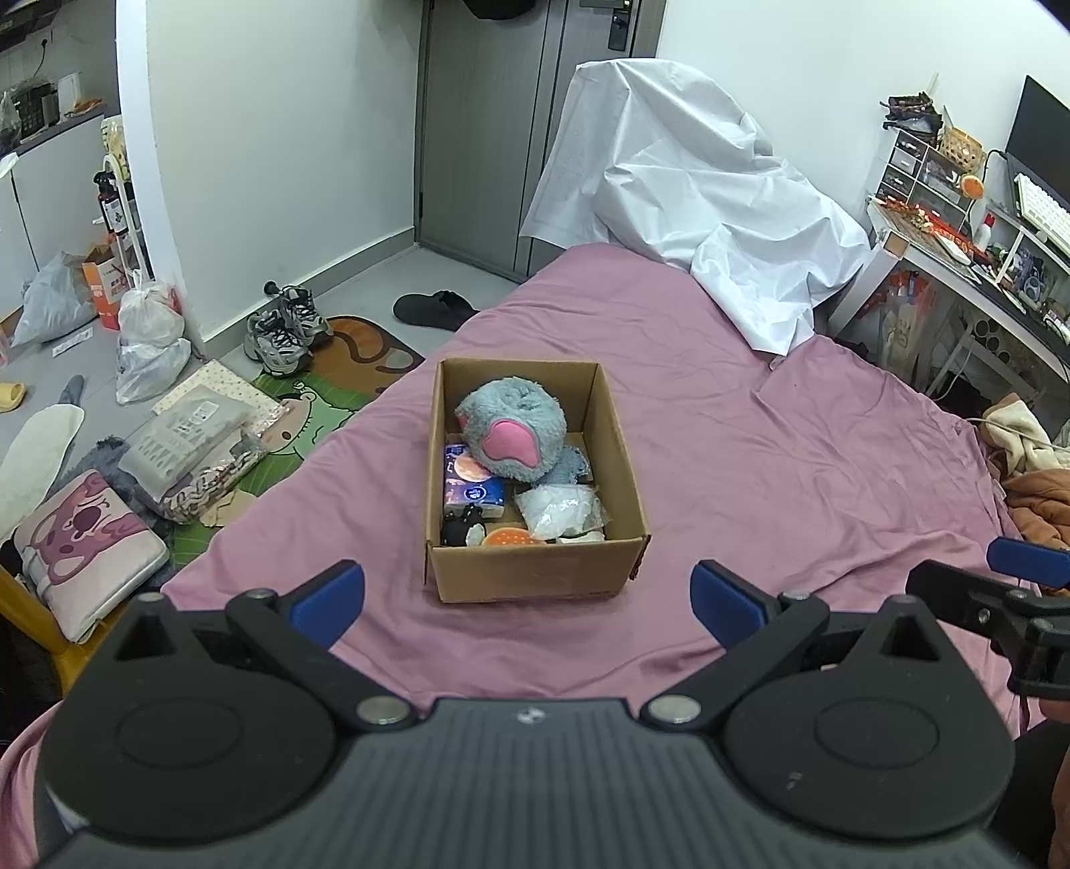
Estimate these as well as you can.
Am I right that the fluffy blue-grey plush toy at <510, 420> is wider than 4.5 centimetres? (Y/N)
Y
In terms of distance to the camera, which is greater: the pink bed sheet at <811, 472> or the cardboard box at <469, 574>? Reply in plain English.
For the pink bed sheet at <811, 472> versus the cardboard box at <469, 574>, the deeper object is the pink bed sheet.
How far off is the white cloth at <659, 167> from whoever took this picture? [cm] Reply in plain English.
Relative to the camera, the white cloth at <659, 167> sits at a depth of 81.4 centimetres.
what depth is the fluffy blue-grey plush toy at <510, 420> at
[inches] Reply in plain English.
The range from the camera to the fluffy blue-grey plush toy at <510, 420> is 16.2 inches.
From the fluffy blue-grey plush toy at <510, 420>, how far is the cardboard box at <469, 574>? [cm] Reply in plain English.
The distance from the fluffy blue-grey plush toy at <510, 420> to the cardboard box at <469, 574> is 13.4 centimetres.
